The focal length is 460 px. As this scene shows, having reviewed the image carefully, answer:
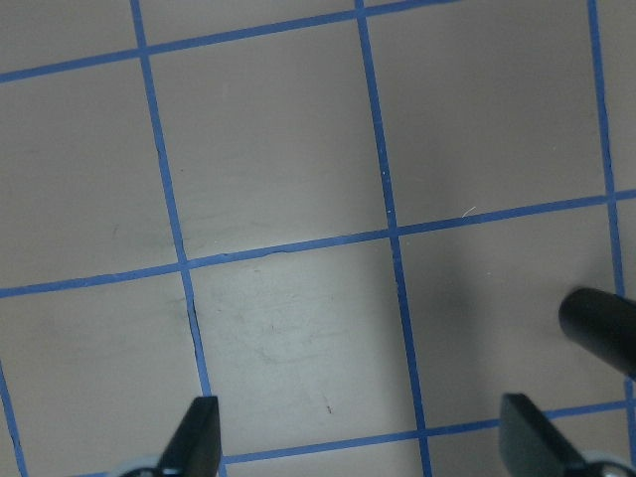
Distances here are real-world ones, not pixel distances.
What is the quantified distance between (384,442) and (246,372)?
0.593ft

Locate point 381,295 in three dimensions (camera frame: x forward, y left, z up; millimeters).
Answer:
(522, -67, -66)

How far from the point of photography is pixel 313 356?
0.531 metres

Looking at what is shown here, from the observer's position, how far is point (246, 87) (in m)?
0.505

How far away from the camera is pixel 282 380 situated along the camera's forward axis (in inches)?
21.06

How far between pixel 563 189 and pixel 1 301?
25.75 inches

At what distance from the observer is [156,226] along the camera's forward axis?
1.712 ft

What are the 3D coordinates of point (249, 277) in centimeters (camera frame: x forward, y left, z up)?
(52.5, 8.3, -4.6)

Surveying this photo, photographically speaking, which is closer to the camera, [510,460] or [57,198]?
[510,460]

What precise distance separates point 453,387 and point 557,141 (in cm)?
29.8

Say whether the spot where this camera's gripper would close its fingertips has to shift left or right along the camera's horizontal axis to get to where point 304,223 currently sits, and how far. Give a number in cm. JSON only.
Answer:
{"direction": "left", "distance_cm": 3.2}

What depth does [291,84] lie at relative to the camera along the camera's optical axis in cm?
50.3

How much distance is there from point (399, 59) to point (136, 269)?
37.7 cm

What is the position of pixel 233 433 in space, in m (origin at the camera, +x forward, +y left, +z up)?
(0.542, 0.105, -0.232)

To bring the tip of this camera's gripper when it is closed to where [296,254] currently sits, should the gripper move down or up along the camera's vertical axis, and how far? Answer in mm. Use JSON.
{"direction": "up", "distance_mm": 39}

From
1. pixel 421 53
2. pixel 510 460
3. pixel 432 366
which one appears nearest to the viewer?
pixel 510 460

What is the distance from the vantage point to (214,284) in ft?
1.727

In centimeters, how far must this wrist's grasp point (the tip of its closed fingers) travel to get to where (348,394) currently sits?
39.4

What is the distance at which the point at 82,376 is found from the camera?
540 mm

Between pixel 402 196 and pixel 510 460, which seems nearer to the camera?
pixel 510 460

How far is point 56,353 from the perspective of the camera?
0.539 m

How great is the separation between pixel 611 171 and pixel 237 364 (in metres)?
0.472

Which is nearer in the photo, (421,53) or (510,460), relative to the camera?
(510,460)

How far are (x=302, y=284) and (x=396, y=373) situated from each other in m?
0.149

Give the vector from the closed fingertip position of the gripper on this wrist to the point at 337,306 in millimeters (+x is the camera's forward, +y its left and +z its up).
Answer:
(364, -5, -20)

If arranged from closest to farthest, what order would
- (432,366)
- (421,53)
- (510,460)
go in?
(510,460)
(421,53)
(432,366)

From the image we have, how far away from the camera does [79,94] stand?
51.0cm
